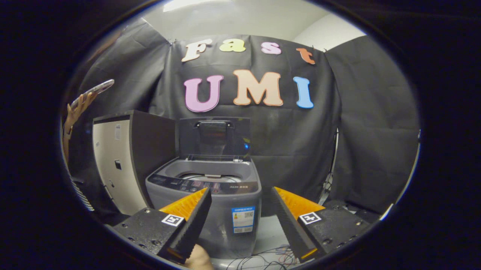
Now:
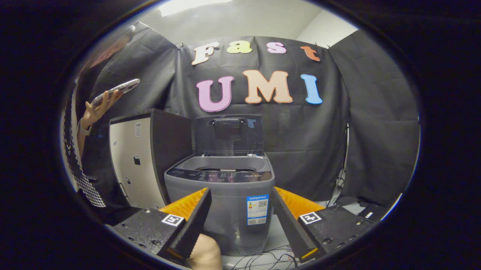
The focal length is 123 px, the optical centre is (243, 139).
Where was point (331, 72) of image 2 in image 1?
[325, 76]
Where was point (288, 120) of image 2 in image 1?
[277, 124]
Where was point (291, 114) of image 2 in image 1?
[280, 118]
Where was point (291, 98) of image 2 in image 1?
[281, 101]
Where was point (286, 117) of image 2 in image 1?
[275, 121]
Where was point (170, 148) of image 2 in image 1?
[152, 152]
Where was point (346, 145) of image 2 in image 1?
[334, 150]
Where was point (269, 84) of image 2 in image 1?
[260, 86]
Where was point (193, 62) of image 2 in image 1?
[183, 59]
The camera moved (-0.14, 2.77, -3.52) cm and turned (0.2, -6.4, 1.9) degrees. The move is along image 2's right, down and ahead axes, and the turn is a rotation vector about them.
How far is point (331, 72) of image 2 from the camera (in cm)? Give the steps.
Same point in image 1: (325, 76)
Lens distortion: too large to triangulate
Estimated depth ≈ 78.1 cm
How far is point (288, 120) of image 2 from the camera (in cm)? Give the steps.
Same point in image 1: (277, 124)
Lens distortion: small
Without the rotation = (277, 124) rotated by (-0.2, 6.4, -1.9) degrees = (292, 122)
Parallax in x = 292 - 288 = 4 px, too small to triangulate
Estimated depth ≈ 80.4 cm
